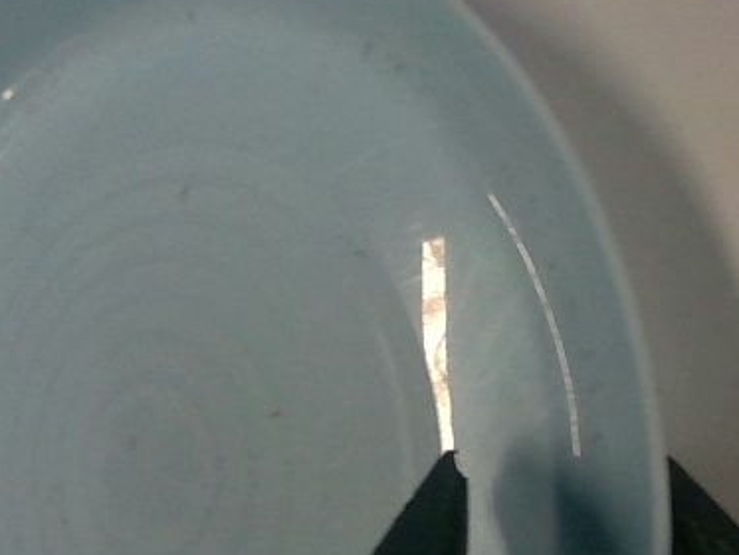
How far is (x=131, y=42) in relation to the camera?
14.0 cm

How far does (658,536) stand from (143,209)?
0.10 metres

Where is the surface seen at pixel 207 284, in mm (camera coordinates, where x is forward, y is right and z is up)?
(128, -25, -1)

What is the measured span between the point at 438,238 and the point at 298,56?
0.04 metres

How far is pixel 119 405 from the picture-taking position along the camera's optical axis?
0.14 meters

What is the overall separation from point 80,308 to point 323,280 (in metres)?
0.05

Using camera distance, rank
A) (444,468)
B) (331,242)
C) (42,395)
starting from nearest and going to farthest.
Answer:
(444,468)
(331,242)
(42,395)

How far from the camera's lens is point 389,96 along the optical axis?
0.366 ft

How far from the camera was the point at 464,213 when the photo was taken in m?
0.11

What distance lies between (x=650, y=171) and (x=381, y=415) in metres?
0.05

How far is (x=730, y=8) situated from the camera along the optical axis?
0.09 meters

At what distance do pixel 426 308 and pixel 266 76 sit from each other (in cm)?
4.6

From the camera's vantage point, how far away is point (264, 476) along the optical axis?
119 millimetres

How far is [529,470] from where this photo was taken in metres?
0.10

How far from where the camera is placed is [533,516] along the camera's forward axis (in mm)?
95

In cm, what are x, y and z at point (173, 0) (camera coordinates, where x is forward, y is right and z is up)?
(13.4, -3.1, 4.4)

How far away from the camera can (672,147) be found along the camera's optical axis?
0.09 metres

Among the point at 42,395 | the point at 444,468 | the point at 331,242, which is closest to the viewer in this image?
the point at 444,468

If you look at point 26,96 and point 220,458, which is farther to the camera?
point 26,96

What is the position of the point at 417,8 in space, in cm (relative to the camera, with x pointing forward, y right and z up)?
(10.8, 0.7, 3.6)

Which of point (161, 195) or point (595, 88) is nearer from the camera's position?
point (595, 88)

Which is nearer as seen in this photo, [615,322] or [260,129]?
[615,322]

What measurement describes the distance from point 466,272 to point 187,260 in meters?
0.05
